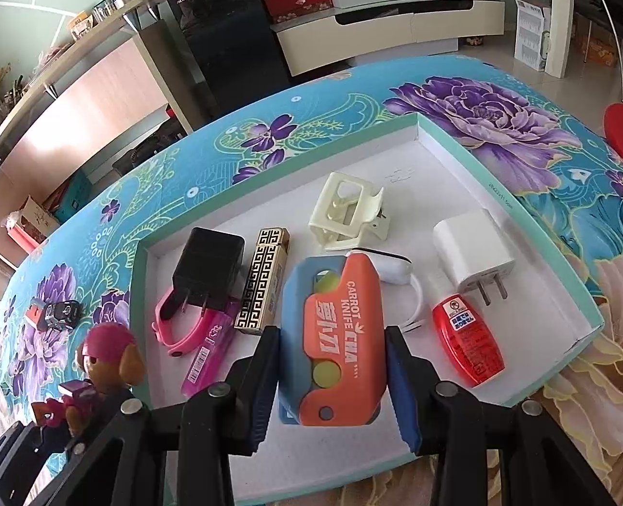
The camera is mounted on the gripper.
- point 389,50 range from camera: 115.4 cm
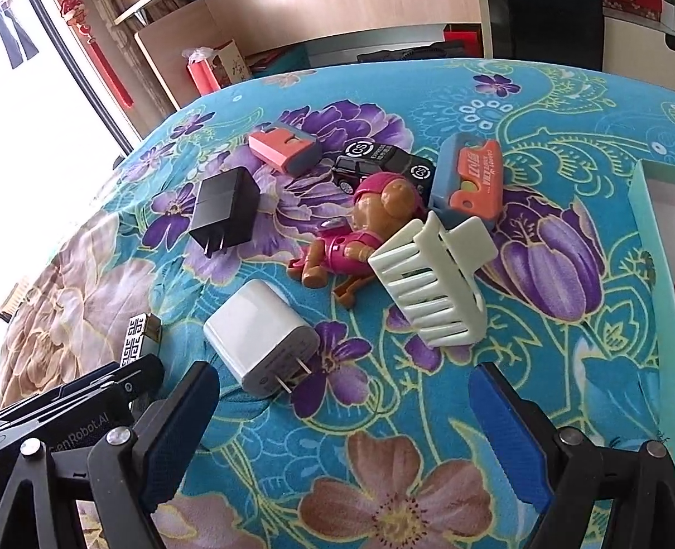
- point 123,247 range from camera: 26.5 cm
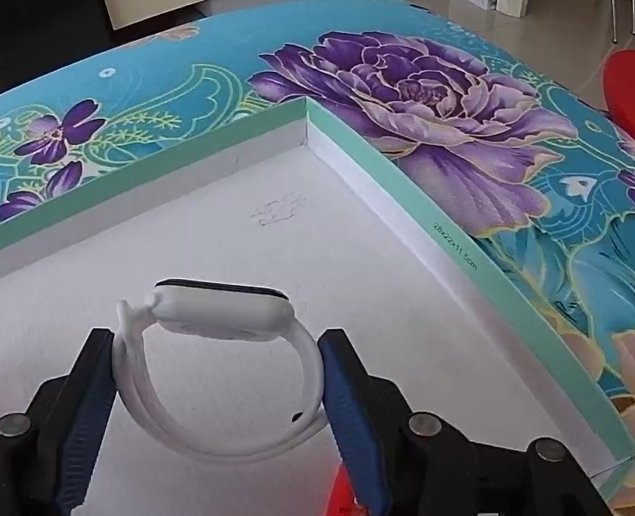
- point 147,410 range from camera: 10.1 cm
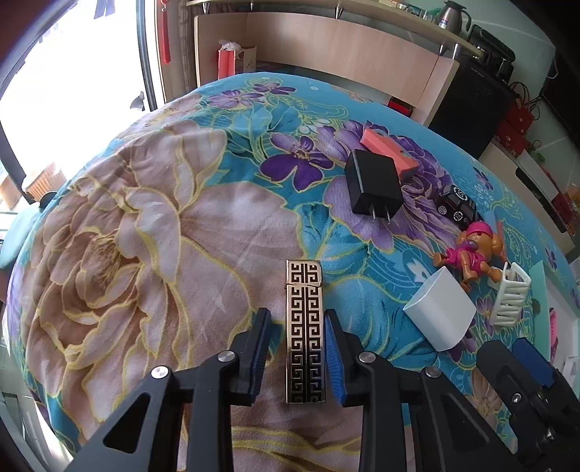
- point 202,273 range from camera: 12.7 cm
